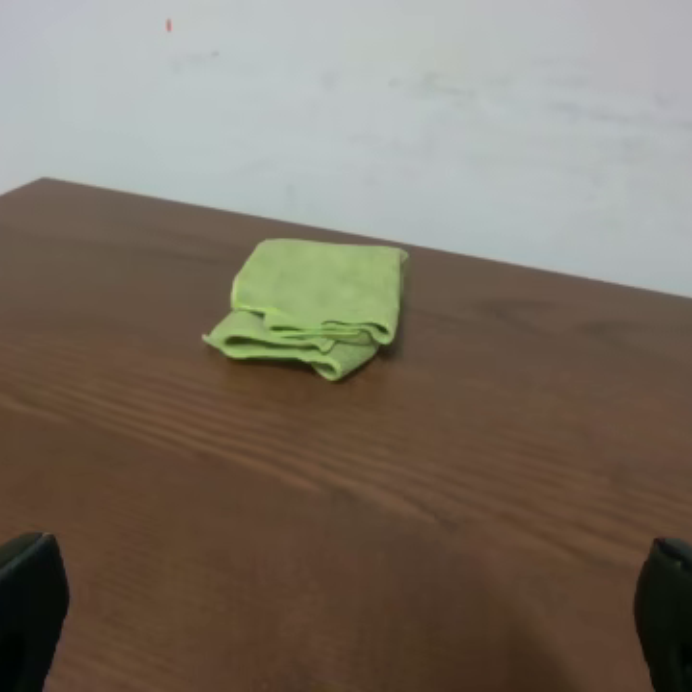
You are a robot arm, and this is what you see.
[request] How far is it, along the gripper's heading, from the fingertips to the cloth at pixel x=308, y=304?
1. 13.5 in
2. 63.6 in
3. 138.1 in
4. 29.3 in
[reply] 1.
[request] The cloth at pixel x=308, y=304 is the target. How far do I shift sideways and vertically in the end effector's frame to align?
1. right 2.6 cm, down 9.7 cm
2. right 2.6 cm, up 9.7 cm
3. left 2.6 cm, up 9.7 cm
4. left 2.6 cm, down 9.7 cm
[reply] 4.
